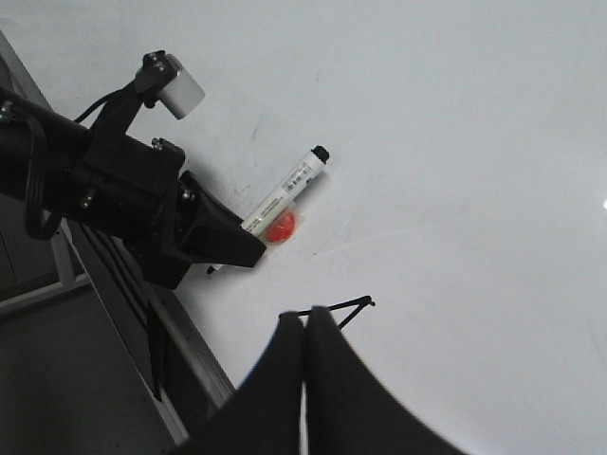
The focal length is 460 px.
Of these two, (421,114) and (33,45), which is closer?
(421,114)

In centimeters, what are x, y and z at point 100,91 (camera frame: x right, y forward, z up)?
(-21.7, 49.0, 13.2)

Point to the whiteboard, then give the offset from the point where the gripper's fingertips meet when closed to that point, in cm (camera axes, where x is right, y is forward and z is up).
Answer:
(455, 142), offset (9.7, 18.8, 8.1)

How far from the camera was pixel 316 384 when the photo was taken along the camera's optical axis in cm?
8.4

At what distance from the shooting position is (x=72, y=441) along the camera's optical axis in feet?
3.37

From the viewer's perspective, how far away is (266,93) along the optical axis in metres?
0.40

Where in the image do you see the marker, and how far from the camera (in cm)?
(285, 194), 33.5 cm

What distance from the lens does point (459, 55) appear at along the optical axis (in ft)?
1.07

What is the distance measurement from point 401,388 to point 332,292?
73 millimetres

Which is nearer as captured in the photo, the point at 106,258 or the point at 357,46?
the point at 357,46

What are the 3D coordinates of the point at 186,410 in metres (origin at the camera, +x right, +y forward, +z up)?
(-0.088, 0.340, -0.141)

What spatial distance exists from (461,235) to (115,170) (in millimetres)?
207

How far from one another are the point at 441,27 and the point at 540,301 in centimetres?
20.6

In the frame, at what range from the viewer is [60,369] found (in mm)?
1146

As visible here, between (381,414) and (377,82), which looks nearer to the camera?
(381,414)

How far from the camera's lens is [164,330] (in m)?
0.36

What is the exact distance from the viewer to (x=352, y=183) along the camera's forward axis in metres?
0.33

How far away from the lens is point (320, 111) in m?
0.36

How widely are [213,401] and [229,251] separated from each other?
0.331ft
